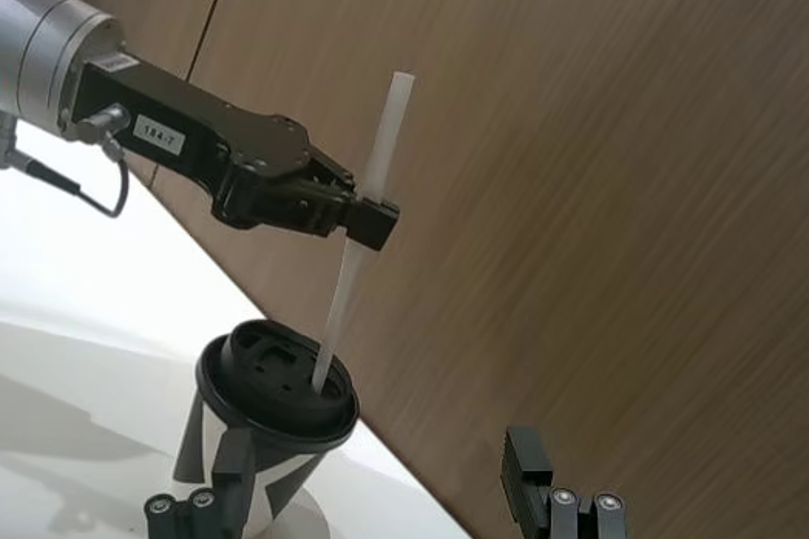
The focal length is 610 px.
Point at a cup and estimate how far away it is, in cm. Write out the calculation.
Position in the image: (253, 371)
Edges: (198, 387), (316, 466)
Size in pixels = √((316 − 198)² + (466 − 387)²) = 142 px
Real size ≈ 7.1 cm
Depth = focal length × real size / size in pixels = 610 × 7.1 / 142 = 30.5 cm
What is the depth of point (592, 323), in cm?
38.5
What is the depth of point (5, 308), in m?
0.426
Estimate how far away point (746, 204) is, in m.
0.327
